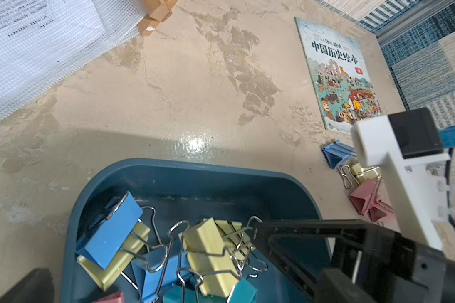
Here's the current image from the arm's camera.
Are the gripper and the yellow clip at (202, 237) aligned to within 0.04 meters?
No

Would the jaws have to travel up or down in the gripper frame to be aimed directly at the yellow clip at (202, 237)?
Down

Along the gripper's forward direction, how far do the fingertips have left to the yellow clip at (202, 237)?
4.1 inches

